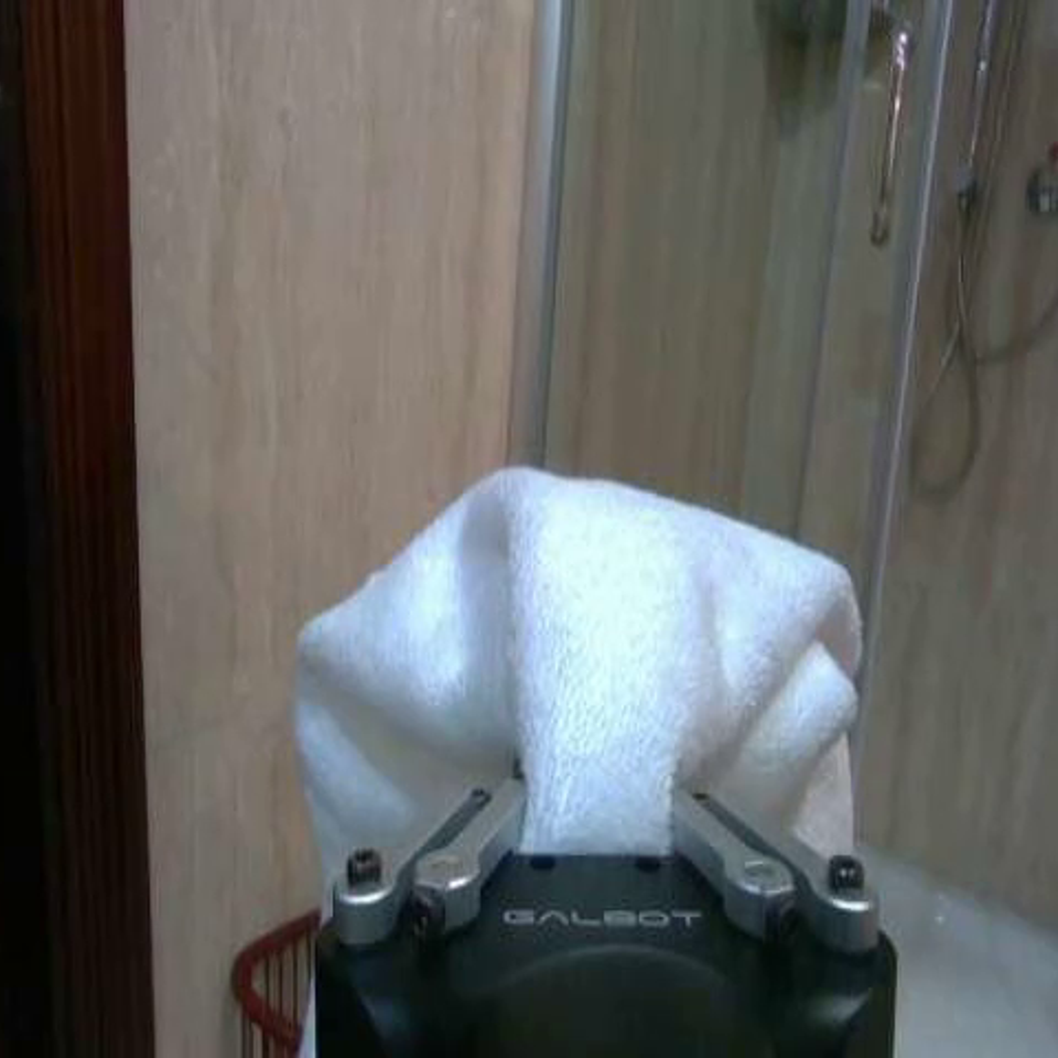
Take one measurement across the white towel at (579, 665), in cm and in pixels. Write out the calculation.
Physical size ≈ 19.5 cm
Edge pixels: (297, 679), (859, 652)
Apparent size = √((859 - 297)² + (679 - 652)²) = 563 px
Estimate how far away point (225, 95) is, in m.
0.602
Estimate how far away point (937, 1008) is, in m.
1.205
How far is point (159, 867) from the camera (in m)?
0.651
